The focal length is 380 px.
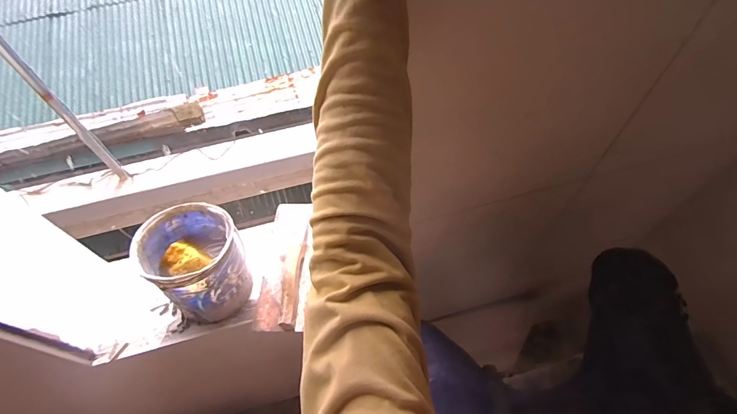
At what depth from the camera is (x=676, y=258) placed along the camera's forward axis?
105.2cm

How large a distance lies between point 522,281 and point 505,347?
0.29 meters

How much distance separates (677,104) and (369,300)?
1011mm

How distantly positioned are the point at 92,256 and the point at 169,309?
21.5 centimetres

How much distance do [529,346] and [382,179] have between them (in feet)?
5.29

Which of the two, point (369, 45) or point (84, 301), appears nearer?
point (369, 45)

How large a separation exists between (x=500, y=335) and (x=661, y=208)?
662 millimetres

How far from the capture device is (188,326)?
31.40 inches

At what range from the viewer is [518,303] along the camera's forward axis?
1349 mm

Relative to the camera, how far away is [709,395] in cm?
51.1

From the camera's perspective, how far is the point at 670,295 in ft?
1.99

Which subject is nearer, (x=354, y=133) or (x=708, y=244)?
(x=354, y=133)

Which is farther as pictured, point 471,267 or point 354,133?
point 471,267

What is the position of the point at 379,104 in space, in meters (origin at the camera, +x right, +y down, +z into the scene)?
(0.007, -0.071, 0.264)

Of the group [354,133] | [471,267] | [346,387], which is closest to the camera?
[346,387]

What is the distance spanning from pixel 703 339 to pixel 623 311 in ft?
2.21

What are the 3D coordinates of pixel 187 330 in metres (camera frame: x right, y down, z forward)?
(-0.377, 0.257, 0.794)

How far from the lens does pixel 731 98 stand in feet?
2.65

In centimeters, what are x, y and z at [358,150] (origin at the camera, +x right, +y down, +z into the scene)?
(-0.7, -4.0, 26.6)

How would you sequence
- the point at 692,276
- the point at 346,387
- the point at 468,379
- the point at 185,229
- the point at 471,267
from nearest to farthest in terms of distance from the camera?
the point at 346,387 < the point at 468,379 < the point at 185,229 < the point at 692,276 < the point at 471,267

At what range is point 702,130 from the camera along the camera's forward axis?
88.2 cm

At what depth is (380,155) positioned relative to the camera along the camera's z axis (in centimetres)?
27.2

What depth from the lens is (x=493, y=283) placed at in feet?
4.32
